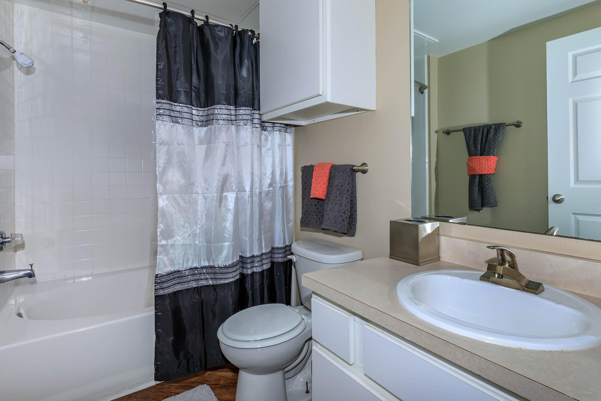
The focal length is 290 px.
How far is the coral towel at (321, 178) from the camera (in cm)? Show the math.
Opposite edges: (324, 162), (316, 198)
True size ≈ 21.3 cm
Size in the image = sqrt((324 - 316)^2 + (198 - 162)^2) = 37 px
Depth = focal length * true size / size in the image = 290 * 21.3 / 37 = 166.9 cm
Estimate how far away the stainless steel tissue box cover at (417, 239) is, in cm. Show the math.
Opposite edges: (389, 241), (439, 241)
True size ≈ 19.8 cm
Size in the image = 439 - 389 = 50 px
Depth = focal length * true size / size in the image = 290 * 19.8 / 50 = 114.8 cm
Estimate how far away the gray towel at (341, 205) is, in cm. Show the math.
Opposite edges: (345, 164), (338, 232)
True size ≈ 36.9 cm
Size in the image = sqrt((345 - 338)^2 + (232 - 164)^2) = 68 px
Depth = focal length * true size / size in the image = 290 * 36.9 / 68 = 157.4 cm
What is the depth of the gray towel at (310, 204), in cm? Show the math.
Opposite edges: (313, 165), (312, 229)
True size ≈ 38.8 cm
Size in the image = sqrt((313 - 312)^2 + (229 - 165)^2) = 64 px
Depth = focal length * true size / size in the image = 290 * 38.8 / 64 = 175.8 cm
